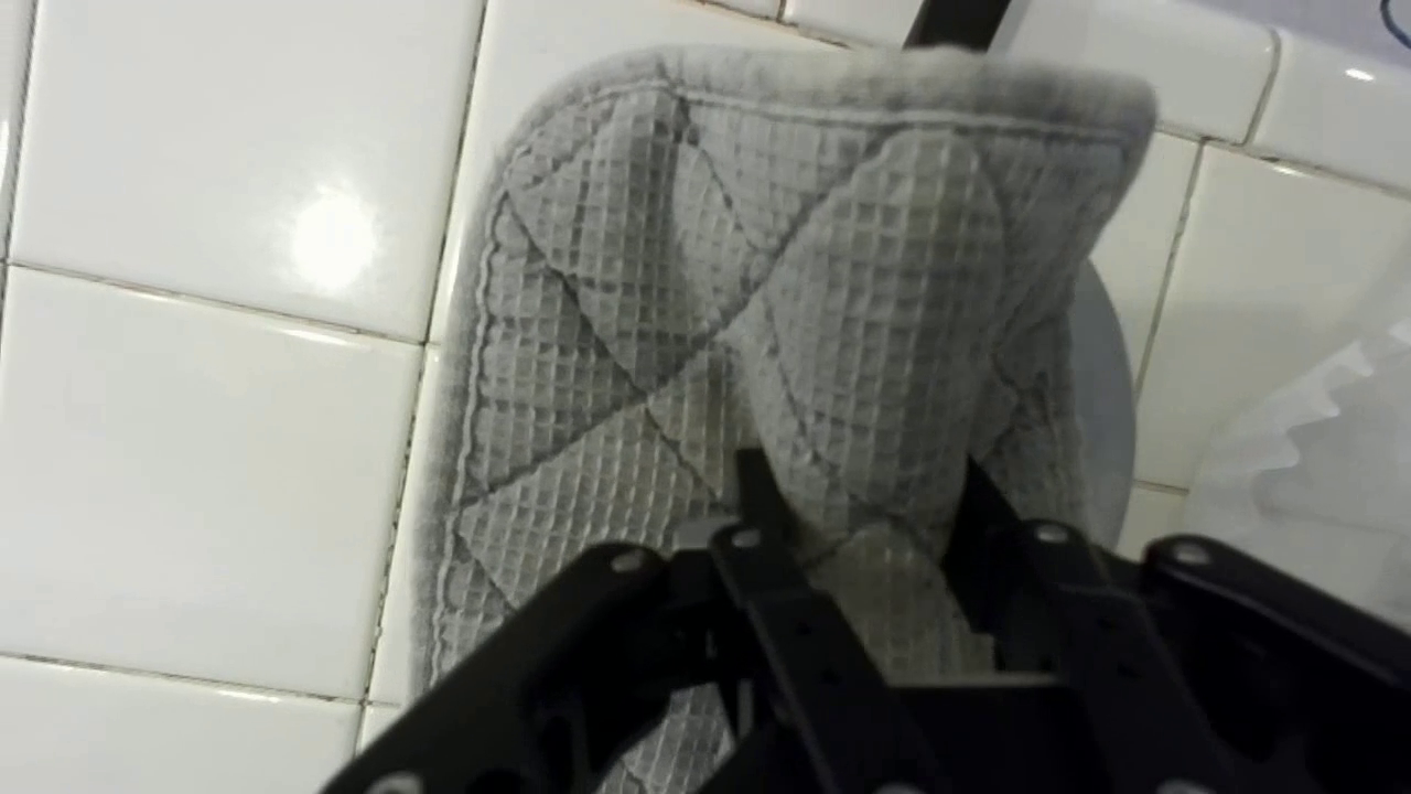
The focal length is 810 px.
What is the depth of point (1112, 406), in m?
0.261
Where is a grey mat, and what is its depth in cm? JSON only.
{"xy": [672, 354], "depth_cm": 15.5}
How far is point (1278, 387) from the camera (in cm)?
26.7
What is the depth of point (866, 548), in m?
0.139
